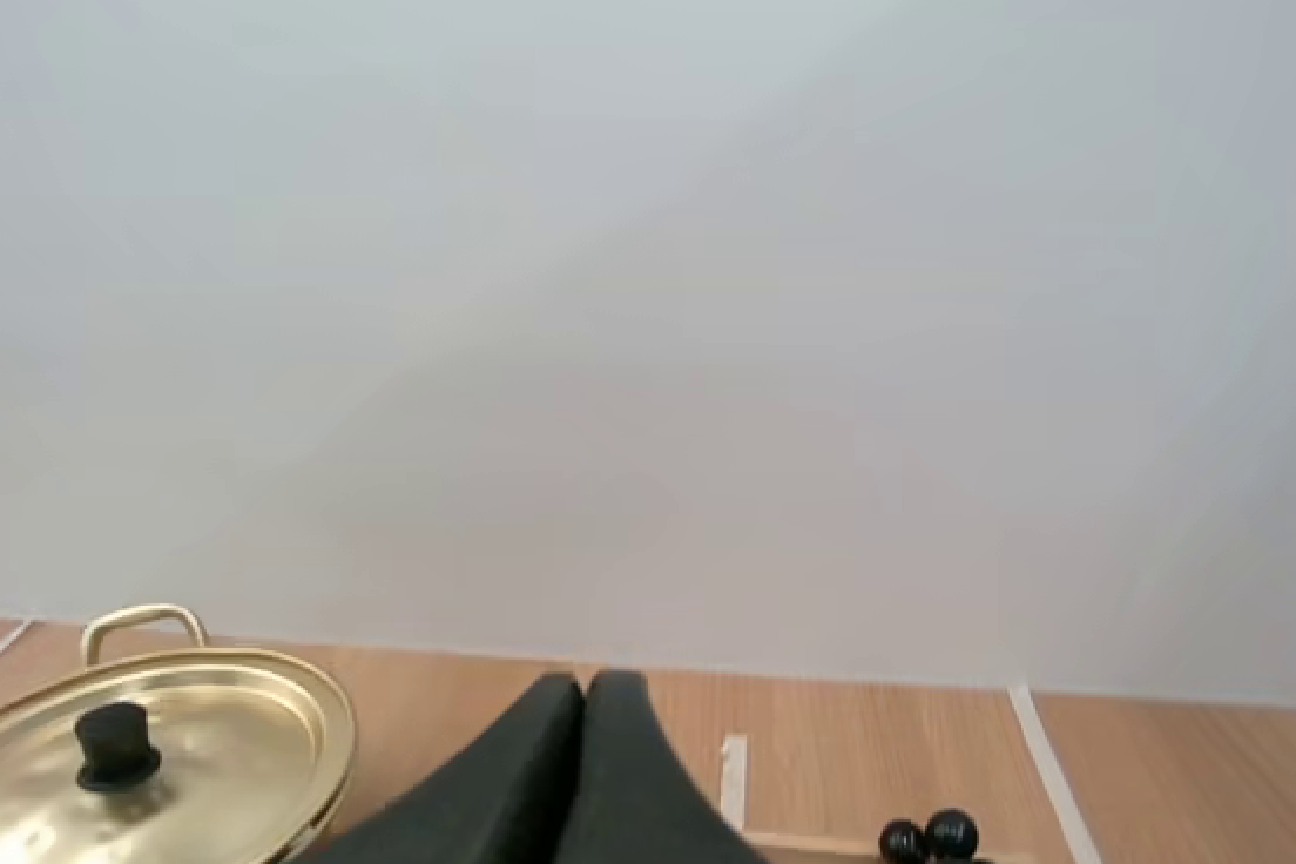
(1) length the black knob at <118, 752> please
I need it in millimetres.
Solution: 32 millimetres
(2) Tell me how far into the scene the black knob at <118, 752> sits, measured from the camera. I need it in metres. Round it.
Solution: 0.33 metres
